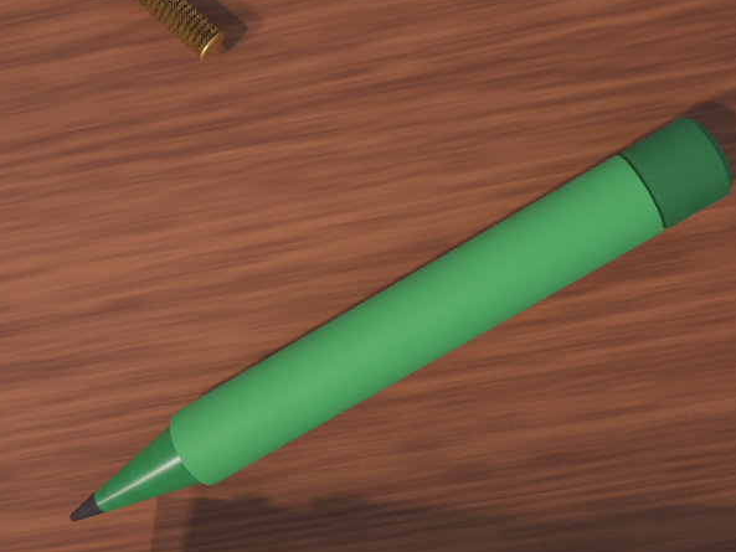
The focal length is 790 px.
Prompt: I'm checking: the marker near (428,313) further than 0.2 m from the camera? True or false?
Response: False.

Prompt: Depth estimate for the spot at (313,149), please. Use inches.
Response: 5

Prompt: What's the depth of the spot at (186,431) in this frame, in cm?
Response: 11

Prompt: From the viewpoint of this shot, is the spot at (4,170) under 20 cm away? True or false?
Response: True.

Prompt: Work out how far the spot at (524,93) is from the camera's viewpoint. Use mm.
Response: 114

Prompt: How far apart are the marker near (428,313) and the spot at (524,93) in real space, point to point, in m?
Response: 0.03

